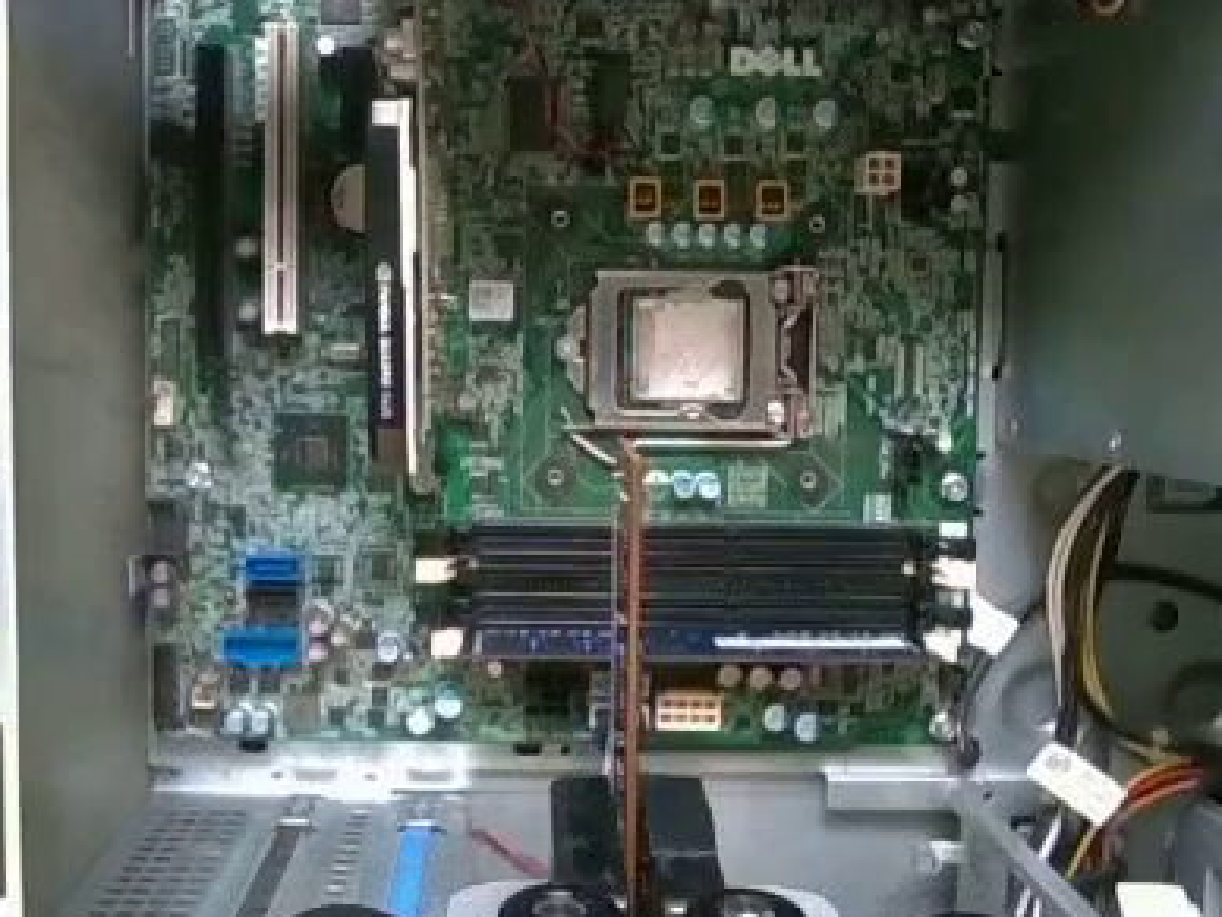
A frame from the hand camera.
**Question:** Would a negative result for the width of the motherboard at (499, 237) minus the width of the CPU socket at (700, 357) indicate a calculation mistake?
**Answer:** yes

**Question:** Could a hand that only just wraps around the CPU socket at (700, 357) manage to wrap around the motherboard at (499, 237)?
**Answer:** no

